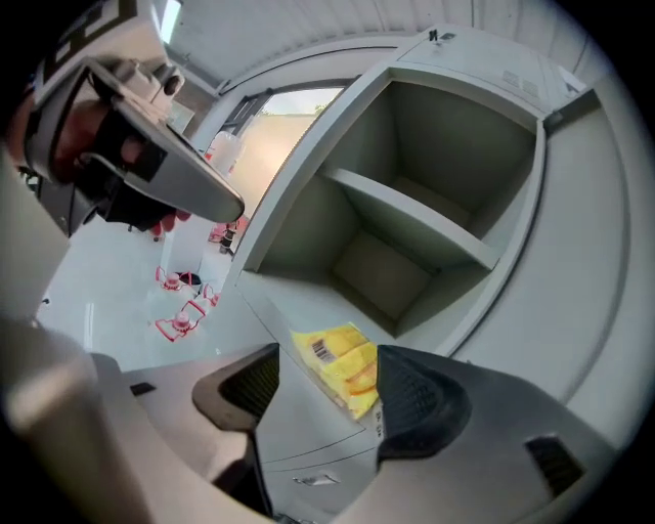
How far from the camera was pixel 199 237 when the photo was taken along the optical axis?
3.307 feet

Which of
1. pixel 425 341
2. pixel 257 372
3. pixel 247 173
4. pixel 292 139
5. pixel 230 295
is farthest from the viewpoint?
pixel 247 173

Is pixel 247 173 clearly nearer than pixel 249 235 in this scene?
No

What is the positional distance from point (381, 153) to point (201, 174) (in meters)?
0.381

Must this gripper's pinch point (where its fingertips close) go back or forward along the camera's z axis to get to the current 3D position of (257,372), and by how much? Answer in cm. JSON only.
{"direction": "back", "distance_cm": 4.3}

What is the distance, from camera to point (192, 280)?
1029 mm

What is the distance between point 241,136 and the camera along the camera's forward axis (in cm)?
172.8

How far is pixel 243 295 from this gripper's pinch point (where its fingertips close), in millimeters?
155

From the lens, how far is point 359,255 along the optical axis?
1.797 feet

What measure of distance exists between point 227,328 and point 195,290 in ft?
3.915

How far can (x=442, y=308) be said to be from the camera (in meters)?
0.205

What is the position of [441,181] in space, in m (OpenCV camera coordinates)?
(0.339, -0.251, 0.364)

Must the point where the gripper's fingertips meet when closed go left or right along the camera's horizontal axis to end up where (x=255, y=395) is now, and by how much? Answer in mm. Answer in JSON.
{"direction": "left", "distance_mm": 30}

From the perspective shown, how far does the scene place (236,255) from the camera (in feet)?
0.717

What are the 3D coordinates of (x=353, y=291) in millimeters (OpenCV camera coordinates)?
(86, 82, 496)

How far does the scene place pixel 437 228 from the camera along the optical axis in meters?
0.157

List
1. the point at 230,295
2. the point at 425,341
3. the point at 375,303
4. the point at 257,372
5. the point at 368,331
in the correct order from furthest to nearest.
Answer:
the point at 375,303
the point at 368,331
the point at 230,295
the point at 425,341
the point at 257,372

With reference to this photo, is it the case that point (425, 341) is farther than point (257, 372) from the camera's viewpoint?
Yes

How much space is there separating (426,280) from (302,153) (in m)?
0.482

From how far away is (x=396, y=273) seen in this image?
49.0cm

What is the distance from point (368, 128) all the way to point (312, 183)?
0.152m

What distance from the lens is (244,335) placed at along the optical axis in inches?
7.90

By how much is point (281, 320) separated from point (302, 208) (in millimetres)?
180

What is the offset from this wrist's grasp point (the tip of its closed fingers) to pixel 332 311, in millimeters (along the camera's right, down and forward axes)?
(16, 31, 172)

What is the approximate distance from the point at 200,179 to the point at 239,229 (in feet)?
5.286

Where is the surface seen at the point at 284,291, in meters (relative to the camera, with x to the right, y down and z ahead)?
(-0.069, 0.040, 0.241)

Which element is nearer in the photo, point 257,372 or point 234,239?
point 257,372
